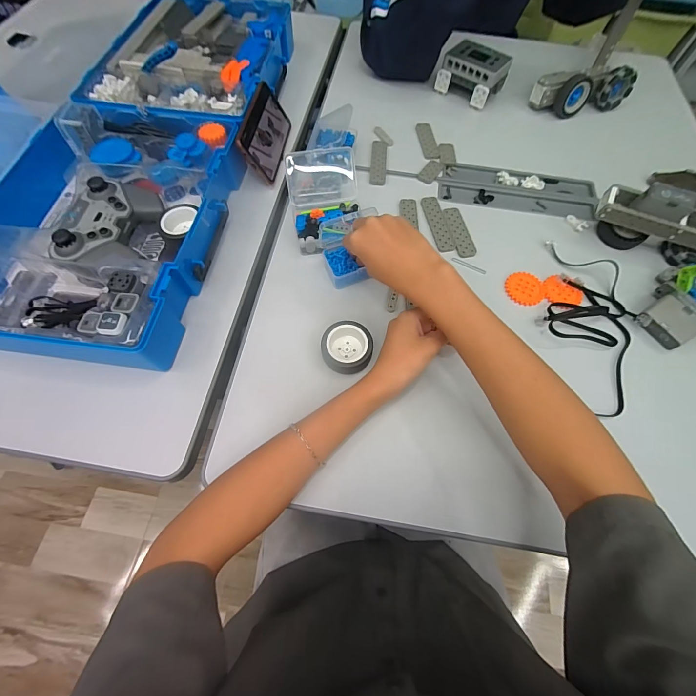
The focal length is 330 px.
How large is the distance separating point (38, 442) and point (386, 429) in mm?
1032

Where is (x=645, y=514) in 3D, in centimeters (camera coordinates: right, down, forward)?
(20.4, 11.4, 22.9)

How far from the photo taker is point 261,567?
472 millimetres

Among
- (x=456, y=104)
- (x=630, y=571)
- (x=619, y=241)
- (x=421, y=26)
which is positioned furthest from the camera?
(x=456, y=104)

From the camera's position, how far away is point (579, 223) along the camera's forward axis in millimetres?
489

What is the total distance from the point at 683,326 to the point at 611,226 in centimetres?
16.7

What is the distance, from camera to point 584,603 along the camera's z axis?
9.09 inches

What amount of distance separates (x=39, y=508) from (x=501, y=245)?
1.183 m

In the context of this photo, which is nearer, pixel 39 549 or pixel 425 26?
pixel 425 26

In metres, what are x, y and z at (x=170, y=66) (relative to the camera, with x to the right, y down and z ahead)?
(-0.282, -0.446, 0.530)

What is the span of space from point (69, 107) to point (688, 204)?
80.2cm

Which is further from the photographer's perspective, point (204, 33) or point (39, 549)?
point (39, 549)

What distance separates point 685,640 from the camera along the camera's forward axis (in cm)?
17.9

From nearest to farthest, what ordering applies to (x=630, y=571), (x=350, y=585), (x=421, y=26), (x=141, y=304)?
(x=630, y=571) < (x=141, y=304) < (x=350, y=585) < (x=421, y=26)

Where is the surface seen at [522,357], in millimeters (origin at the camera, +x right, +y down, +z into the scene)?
(150, 8, 286)

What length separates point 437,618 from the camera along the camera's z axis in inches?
13.53

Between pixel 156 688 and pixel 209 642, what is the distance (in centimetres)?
4.2

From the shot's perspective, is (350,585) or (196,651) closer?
(196,651)

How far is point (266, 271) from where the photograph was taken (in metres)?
0.454

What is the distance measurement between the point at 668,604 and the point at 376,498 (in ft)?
0.727

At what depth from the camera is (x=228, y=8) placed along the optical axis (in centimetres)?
63.6

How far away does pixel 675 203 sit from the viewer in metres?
0.402

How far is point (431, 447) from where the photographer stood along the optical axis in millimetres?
367
